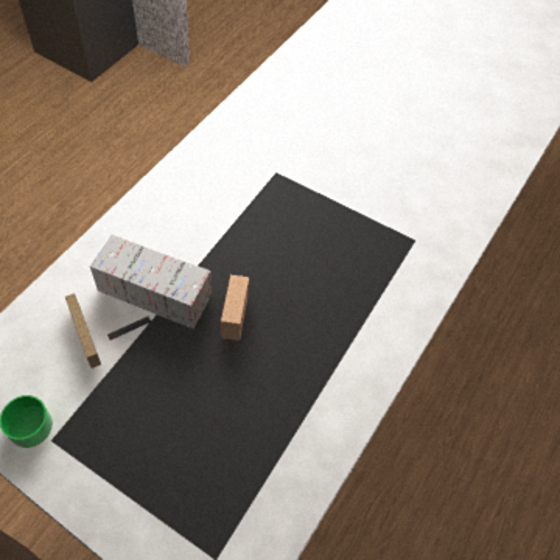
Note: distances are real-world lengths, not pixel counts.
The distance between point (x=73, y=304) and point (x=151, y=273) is 142 mm.
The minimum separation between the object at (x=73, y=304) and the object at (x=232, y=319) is 203 mm.
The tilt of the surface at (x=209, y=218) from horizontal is 0°.
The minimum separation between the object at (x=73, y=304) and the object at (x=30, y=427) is 93 mm.
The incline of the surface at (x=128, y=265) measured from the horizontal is 0°.
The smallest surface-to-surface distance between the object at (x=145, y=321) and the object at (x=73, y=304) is 26 mm.
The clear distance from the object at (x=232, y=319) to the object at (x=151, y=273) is 32 mm.
